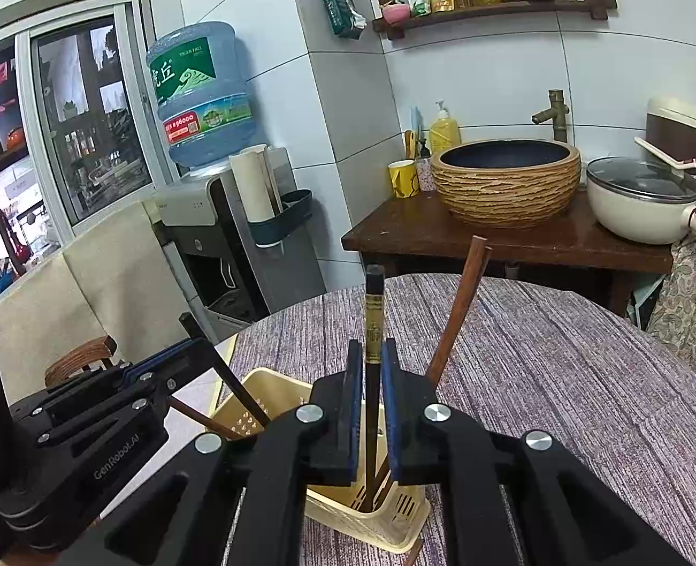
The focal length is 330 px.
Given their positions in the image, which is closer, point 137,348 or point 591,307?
point 591,307

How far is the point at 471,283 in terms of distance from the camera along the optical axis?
0.462 feet

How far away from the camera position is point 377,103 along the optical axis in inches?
35.79

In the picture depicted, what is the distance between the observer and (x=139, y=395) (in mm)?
113

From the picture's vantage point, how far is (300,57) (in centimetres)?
66.6

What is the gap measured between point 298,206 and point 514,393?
0.645 meters

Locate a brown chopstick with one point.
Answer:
[454,319]

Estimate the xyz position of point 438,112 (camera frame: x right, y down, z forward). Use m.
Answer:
(0.289, -0.554, 0.938)

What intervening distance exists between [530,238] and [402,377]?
0.624 meters

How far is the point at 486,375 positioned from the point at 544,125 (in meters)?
0.827

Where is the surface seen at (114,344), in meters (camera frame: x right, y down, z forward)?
(-0.583, 0.159, 0.657)

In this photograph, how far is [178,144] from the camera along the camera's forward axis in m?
0.707

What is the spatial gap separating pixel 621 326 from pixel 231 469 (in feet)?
1.599

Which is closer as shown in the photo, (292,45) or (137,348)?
(292,45)

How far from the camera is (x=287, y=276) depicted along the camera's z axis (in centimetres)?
92.7

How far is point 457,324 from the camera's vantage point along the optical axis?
148 millimetres

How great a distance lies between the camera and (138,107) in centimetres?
76.6

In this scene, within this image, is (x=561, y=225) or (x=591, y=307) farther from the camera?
(x=561, y=225)

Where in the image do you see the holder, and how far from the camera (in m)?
(395, 522), 0.166 m

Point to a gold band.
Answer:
(374,317)
